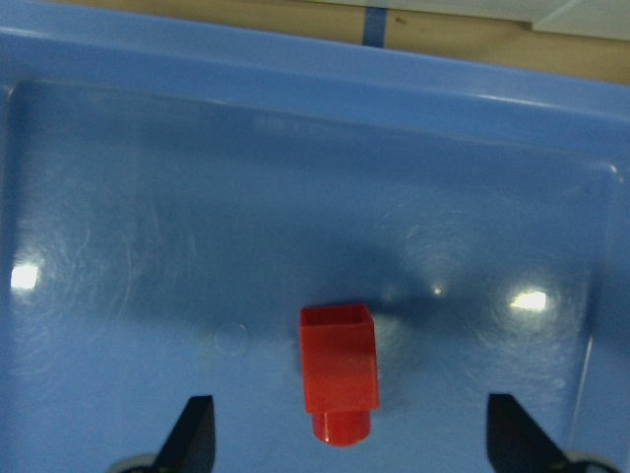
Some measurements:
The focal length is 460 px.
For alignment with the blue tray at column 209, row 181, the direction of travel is left.
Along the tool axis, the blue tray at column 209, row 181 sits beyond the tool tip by two inches.
